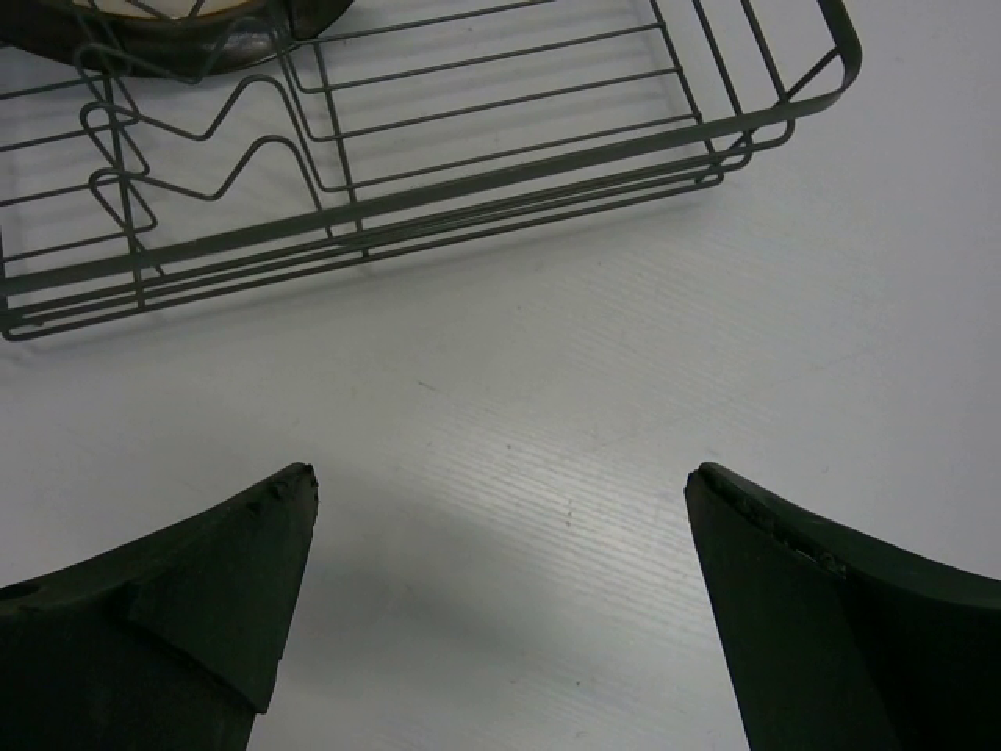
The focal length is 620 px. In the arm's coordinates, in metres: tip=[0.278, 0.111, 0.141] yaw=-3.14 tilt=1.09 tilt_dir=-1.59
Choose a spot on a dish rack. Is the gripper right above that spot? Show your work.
Dish rack: at (435, 124)
Spot straight below the gripper: (490, 504)
Error right in the image ≈ -0.030 m
Error up in the image ≈ 0.206 m
Image right, in the arm's axes = (cos(yaw), sin(yaw)) = (cos(-3.14), sin(-3.14)) = (-1.000, -0.002)
Image up, in the arm's axes = (-sin(yaw), cos(yaw)) = (0.002, -1.000)
Move = error right × image right + error up × image up = -0.030 × (-1.000, -0.002) + 0.206 × (0.002, -1.000) = (0.030, -0.206) m
Target = tip + move = (0.278, 0.111) + (0.030, -0.206) = (0.308, -0.095) m
Distance to move = √(0.030² + (-0.206)²) = 0.208 m
Lined up (within 0.02 m)? 0.208 ≥ 0.02, so no
